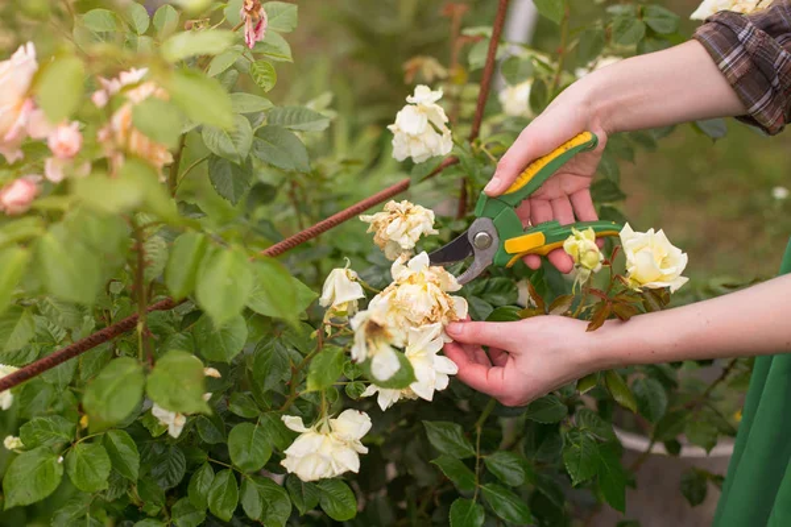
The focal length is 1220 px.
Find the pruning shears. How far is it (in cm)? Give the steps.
Location: (506, 224)
Edge pixels: (431, 264), (597, 142)
Apparent size = sqrt((597 - 431)**2 + (264 - 142)**2) = 206 px
Physical size ~ 19.0 cm
Distance = focal length * physical size / apparent size = 1220 * 19.0 / 206 = 112.5 cm
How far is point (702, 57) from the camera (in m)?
1.161
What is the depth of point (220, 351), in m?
0.975
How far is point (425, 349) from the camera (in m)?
0.997
